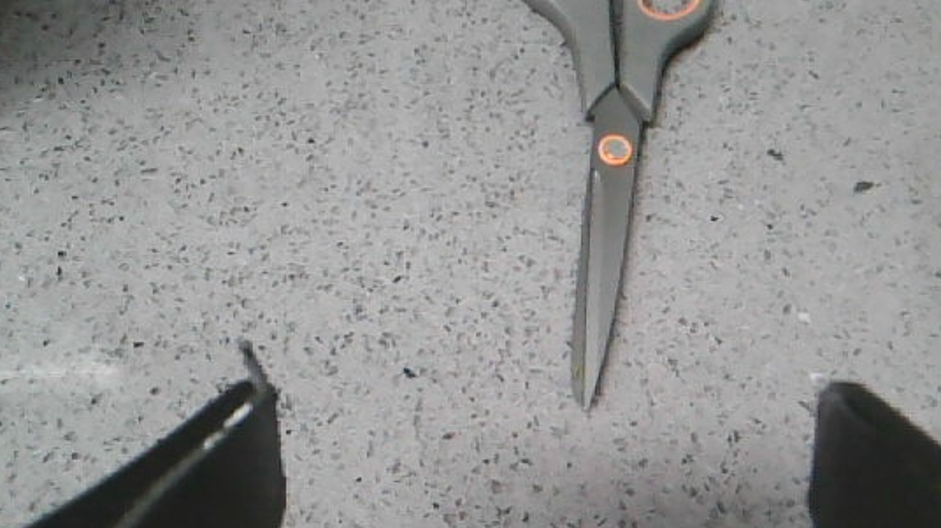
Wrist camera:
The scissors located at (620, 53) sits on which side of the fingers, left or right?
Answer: right
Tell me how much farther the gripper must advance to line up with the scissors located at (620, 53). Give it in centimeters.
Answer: 18.9
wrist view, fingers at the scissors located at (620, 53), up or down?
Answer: up
